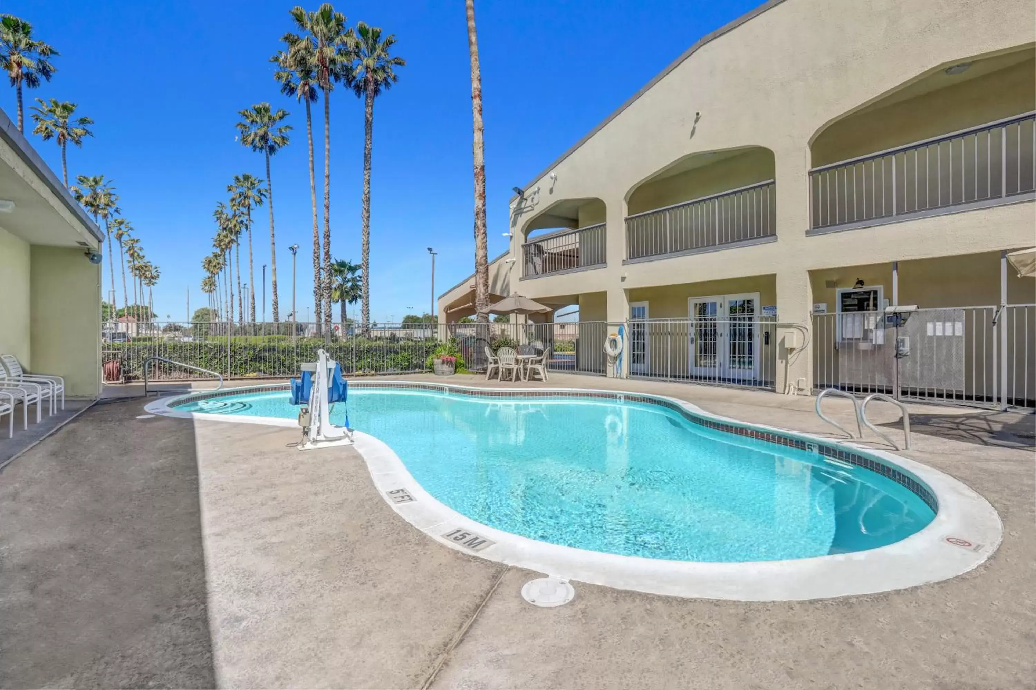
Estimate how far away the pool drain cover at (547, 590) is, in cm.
243.0
